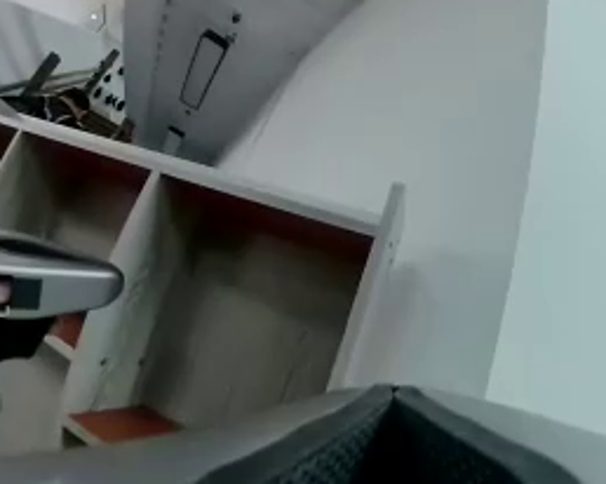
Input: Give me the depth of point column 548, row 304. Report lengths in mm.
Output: 337
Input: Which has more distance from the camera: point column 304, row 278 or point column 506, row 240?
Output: point column 304, row 278
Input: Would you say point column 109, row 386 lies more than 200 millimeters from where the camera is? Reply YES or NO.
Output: YES
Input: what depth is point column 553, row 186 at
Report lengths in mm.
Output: 354
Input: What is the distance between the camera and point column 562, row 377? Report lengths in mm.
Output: 347
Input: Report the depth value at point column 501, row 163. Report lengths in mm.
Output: 374
